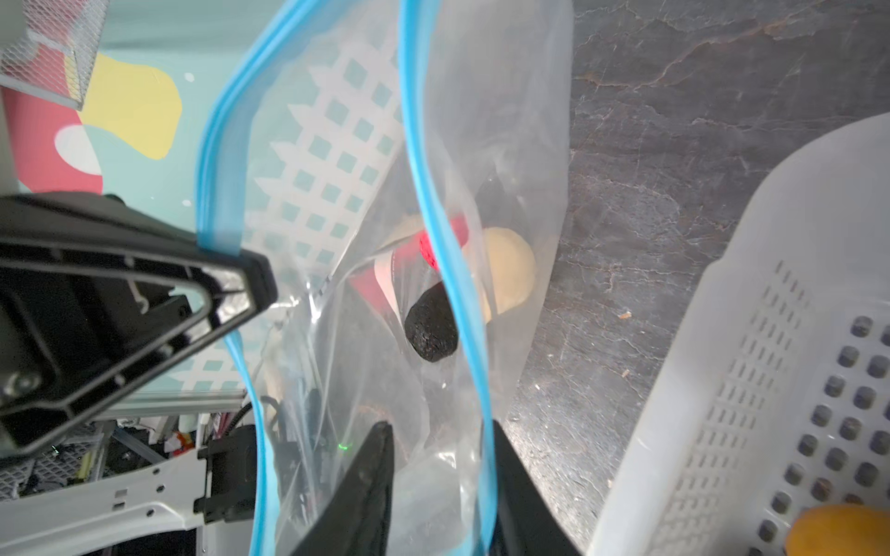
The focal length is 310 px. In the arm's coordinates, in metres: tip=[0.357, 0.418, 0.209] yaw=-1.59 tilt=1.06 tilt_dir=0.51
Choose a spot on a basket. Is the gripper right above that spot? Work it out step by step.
Basket: pixel (761, 437)
Spot straight below the gripper: (609, 416)
Gap right in the image ≈ 0.078 m
Gap up in the image ≈ -0.008 m
Image right, in the arm's axes = (cos(yaw), sin(yaw)) = (cos(-1.59), sin(-1.59)) = (-0.019, -1.000)
Image up, in the arm's axes = (-sin(yaw), cos(yaw)) = (1.000, -0.019)
Move = gap right * image right + gap up * image up = 0.078 * (-0.019, -1.000) + (-0.008) * (1.000, -0.019) = (-0.009, -0.078) m
Goal = tip + move = (0.357, 0.418) + (-0.009, -0.078) = (0.348, 0.340) m
Length of the move = sqrt((-0.009)^2 + (-0.078)^2) = 0.079 m
Lined up (within 0.02 m)? 0.079 >= 0.02, so no
